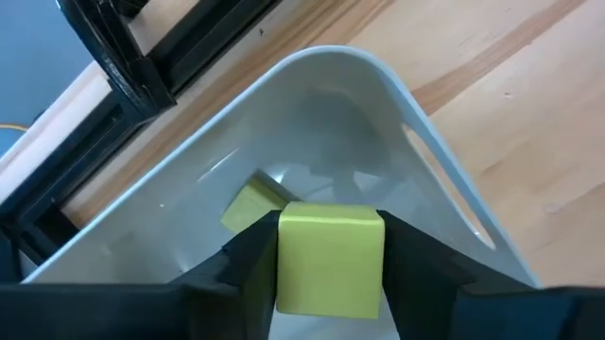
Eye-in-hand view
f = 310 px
Query: Measure how far the yellow-green block at (x=331, y=237) is from the gripper's fingertips. (Unit: centimetres)
Result: 2.3
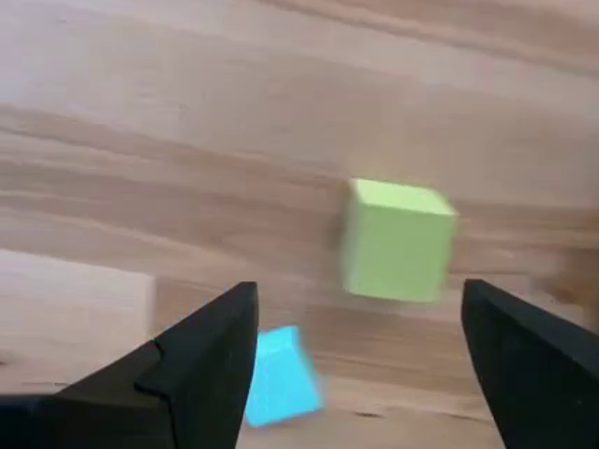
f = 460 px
Query: Measure how far the green cube at (x=398, y=238) is from the gripper's fingertips. (Unit: centimetres)
Result: 3.3
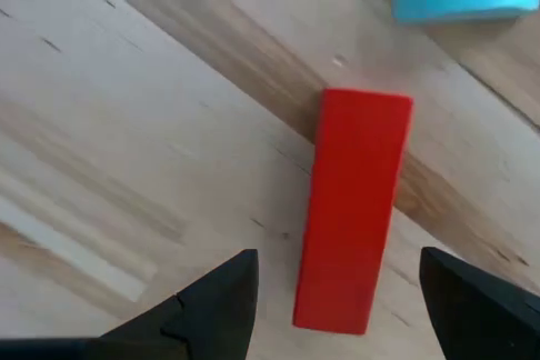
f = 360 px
Query: Measure how far the red bar block at (x=352, y=211) is from the gripper's fingertips. (Unit: centimetres)
Result: 1.6
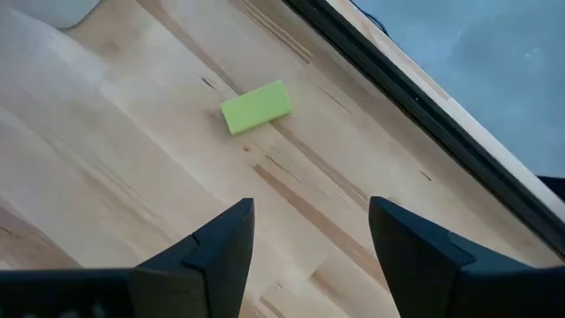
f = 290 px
Query: Measure how far the yellow-green bar at (x=256, y=107) is from the gripper's fingertips. (Unit: centimetres)
Result: 17.1
